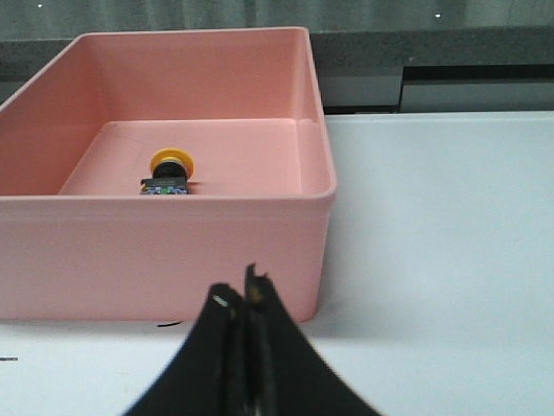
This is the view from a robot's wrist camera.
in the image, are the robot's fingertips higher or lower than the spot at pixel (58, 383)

Higher.

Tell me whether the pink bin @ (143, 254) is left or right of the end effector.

Left.

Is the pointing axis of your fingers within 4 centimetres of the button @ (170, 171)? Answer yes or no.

No.

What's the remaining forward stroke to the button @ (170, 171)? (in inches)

12.0 inches.

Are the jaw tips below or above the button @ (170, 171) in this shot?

Below.

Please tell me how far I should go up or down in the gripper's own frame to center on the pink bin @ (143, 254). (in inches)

Down by 2.9 inches.

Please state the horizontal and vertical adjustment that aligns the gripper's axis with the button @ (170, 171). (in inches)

Left by 2.3 inches and down by 2.9 inches.

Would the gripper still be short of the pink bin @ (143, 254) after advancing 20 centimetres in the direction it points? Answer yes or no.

No.

